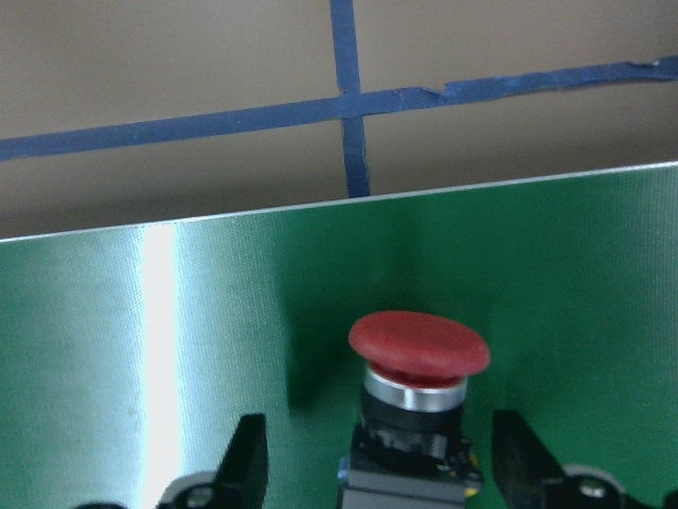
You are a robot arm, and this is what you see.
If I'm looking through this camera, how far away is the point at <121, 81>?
approx. 0.226 m
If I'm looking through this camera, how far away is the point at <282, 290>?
approx. 0.160 m
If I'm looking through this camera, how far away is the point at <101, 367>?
approx. 0.168 m
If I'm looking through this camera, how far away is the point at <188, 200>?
approx. 0.229 m
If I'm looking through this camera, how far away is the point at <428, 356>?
approx. 0.136 m
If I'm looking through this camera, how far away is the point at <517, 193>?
approx. 0.150 m
